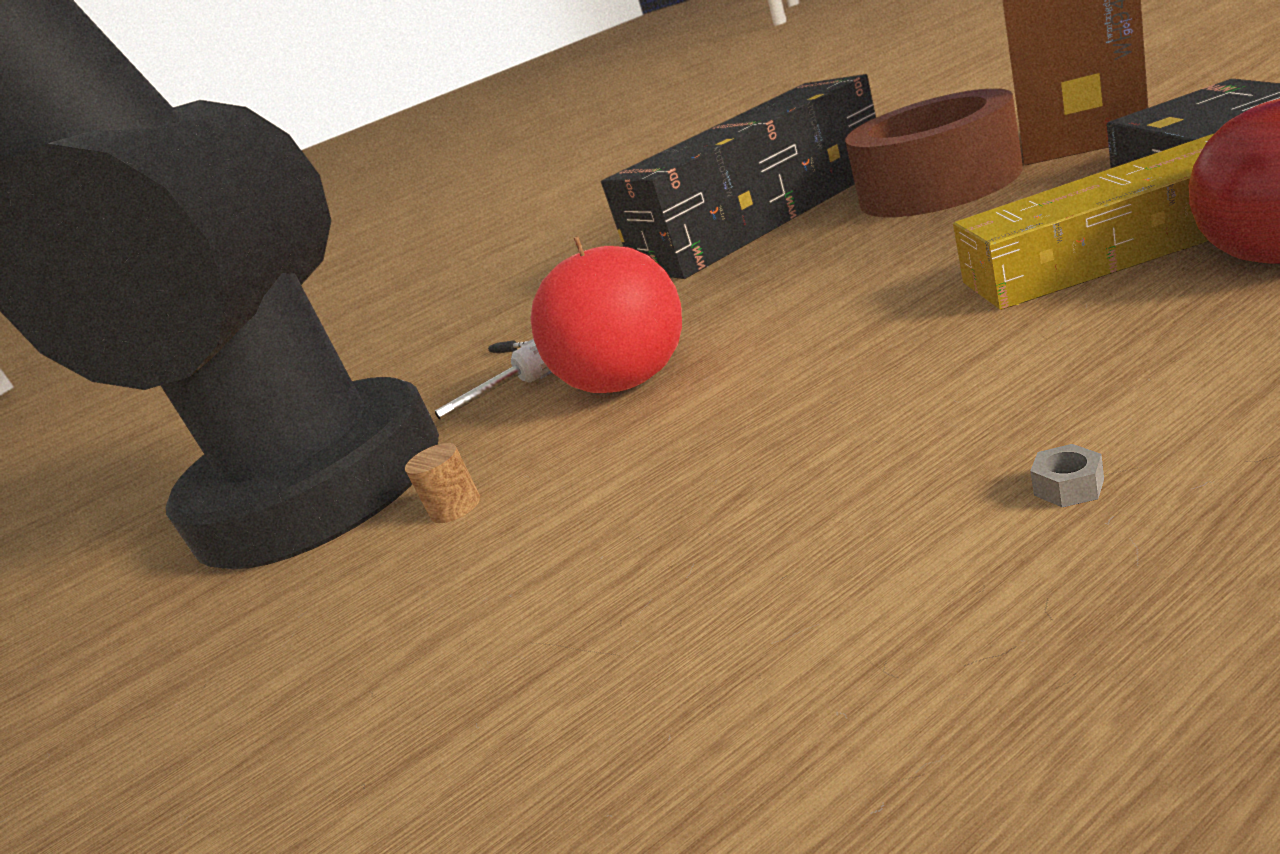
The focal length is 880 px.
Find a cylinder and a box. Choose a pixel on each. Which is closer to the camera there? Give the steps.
Cylinder: pixel (443, 483), depth ≈ 40.4 cm
Box: pixel (740, 176), depth ≈ 61.8 cm
Comparison: 40.4 < 61.8
Closer: cylinder
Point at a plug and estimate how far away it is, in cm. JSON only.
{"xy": [505, 346], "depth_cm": 59.5}
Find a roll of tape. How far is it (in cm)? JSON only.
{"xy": [936, 154], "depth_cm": 54.7}
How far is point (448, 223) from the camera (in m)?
1.123
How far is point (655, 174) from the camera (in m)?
0.590
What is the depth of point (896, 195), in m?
0.571
